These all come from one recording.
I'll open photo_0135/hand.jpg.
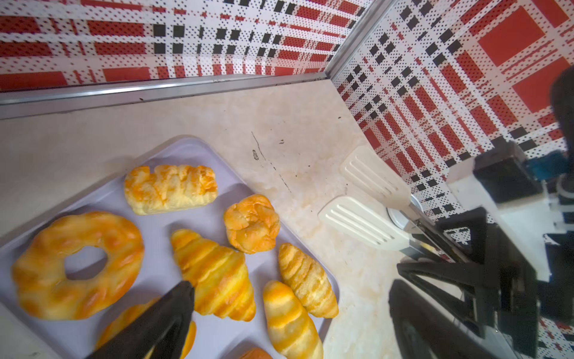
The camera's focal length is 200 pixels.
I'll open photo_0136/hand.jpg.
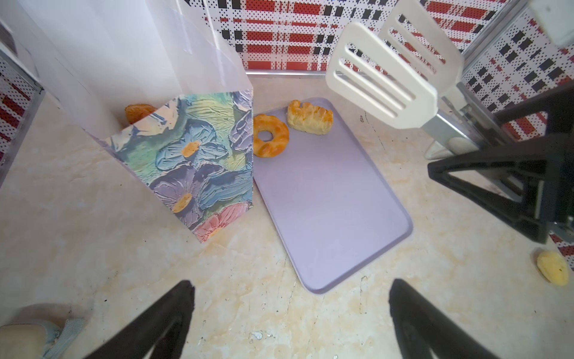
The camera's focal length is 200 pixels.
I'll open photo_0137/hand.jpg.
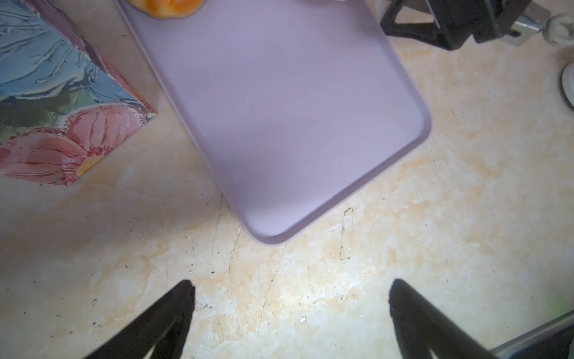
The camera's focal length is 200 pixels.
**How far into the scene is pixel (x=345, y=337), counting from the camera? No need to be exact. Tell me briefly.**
Approximately 226 mm.

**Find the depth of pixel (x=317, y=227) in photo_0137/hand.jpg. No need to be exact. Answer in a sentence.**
Its depth is about 236 mm.

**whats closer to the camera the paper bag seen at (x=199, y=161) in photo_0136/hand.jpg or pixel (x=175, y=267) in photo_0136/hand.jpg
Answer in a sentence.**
The nearer one is the paper bag seen at (x=199, y=161) in photo_0136/hand.jpg.

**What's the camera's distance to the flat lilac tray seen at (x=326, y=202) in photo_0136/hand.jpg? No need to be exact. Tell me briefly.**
421 mm.

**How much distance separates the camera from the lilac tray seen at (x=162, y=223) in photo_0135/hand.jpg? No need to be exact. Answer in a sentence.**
I'd estimate 284 mm.

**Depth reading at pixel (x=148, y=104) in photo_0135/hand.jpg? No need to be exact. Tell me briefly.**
Maybe 341 mm.

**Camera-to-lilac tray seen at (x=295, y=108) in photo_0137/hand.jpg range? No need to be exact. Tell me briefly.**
244 mm.

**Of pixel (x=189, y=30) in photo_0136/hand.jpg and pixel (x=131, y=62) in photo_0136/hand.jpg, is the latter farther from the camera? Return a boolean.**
True

